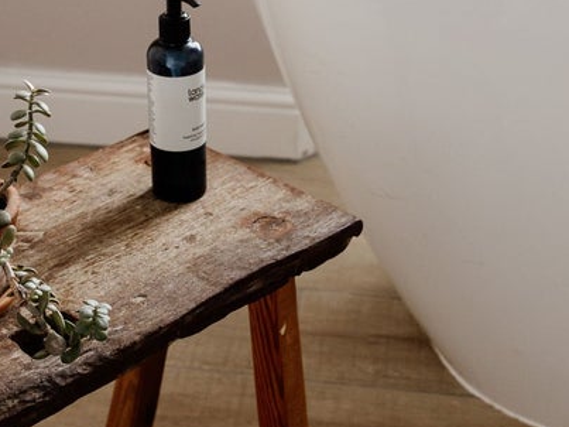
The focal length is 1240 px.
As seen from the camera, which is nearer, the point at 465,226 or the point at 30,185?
the point at 30,185

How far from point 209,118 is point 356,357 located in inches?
25.2

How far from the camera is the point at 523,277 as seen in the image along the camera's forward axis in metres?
1.41

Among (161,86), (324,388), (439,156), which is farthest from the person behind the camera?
(324,388)

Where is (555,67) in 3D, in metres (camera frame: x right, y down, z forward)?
(0.26, -0.14, 1.20)

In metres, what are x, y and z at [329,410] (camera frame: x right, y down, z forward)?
(0.06, 0.25, 1.61)

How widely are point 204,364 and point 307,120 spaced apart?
38cm

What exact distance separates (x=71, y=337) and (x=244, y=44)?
1266mm

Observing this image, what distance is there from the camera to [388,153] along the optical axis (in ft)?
4.57

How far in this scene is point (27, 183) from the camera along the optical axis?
1.20 metres

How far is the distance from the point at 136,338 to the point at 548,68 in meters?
0.50

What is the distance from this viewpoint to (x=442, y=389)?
5.43 feet

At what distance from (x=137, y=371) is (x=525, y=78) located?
52 centimetres

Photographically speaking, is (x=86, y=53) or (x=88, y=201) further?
(x=86, y=53)

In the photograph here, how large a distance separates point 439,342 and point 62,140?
0.89 metres

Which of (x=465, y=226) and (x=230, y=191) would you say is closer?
(x=230, y=191)

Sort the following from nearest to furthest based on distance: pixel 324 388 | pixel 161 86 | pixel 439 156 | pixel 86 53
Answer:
pixel 161 86
pixel 439 156
pixel 324 388
pixel 86 53

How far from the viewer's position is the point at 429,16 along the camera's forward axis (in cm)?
123

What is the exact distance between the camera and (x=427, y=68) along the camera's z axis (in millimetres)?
1271

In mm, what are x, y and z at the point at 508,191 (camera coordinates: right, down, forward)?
(237, -24, 1321)

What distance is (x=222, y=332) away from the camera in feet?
5.74

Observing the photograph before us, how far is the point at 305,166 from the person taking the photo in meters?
2.18

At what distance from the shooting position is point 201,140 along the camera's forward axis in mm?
1118
